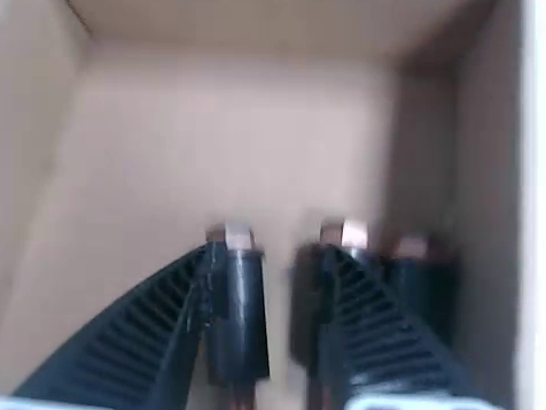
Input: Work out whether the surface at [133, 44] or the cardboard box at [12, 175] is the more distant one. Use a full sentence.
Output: Comparing the cardboard box at [12, 175] and the surface at [133, 44], the more distant object is the surface at [133, 44].
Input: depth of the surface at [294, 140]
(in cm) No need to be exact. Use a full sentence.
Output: From the lens, the surface at [294, 140] is about 19 centimetres away.
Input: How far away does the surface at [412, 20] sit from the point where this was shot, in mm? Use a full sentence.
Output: The range from the camera to the surface at [412, 20] is 169 millimetres.
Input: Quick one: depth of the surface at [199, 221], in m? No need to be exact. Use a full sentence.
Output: In this image, the depth of the surface at [199, 221] is roughly 0.18 metres.
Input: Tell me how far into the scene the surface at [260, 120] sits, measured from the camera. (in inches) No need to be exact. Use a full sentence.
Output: From where the picture was taken, the surface at [260, 120] is about 8 inches away.
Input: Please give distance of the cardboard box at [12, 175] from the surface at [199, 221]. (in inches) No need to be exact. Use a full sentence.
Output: The distance separating the cardboard box at [12, 175] and the surface at [199, 221] is roughly 3 inches.
